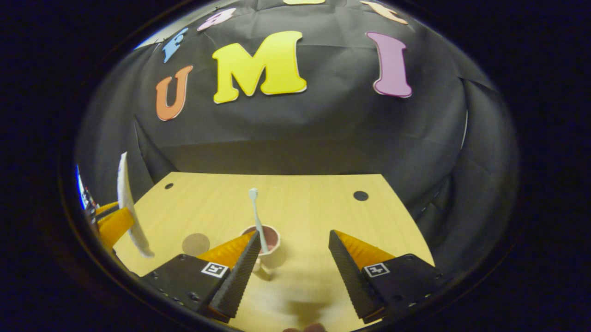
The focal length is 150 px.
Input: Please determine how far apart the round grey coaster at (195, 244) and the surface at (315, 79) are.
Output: The estimated distance from the surface at (315, 79) to the round grey coaster at (195, 244) is 25.6 inches.
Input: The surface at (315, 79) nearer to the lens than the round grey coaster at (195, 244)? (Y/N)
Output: N
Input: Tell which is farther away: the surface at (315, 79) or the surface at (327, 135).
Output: Of the surface at (315, 79) and the surface at (327, 135), the one sitting further away is the surface at (327, 135).
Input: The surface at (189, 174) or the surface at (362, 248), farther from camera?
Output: Looking at the surface at (189, 174) and the surface at (362, 248), the one further back is the surface at (189, 174).
